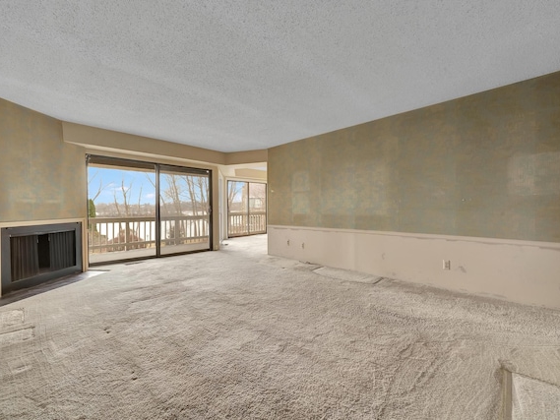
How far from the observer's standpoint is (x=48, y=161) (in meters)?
3.93

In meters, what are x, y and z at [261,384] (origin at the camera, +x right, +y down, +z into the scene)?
(-0.11, 1.09, 1.55)

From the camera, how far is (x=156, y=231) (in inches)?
219

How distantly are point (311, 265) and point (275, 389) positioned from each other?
3386 mm

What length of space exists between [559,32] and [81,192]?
6.45 metres

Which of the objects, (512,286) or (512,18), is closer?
(512,18)

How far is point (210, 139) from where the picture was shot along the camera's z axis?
5105 millimetres

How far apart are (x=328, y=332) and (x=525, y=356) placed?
144 centimetres

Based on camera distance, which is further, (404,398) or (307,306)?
(307,306)

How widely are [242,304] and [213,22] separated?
2.68m

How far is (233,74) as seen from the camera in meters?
2.58

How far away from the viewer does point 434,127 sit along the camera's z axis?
131 inches

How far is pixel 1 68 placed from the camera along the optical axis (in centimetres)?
251

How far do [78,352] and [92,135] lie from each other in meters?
3.77

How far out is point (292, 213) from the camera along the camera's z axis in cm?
543

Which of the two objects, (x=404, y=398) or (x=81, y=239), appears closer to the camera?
(x=404, y=398)

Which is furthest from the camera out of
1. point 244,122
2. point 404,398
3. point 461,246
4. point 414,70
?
point 244,122

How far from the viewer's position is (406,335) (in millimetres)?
2082

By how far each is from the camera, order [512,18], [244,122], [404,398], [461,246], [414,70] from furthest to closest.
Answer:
1. [244,122]
2. [461,246]
3. [414,70]
4. [512,18]
5. [404,398]

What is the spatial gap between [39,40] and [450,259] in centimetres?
483

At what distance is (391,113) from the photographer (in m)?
3.69

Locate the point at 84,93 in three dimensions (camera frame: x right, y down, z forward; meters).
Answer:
(-2.35, -1.40, 3.06)

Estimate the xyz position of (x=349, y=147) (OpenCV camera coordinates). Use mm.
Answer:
(1257, -1121, 4339)
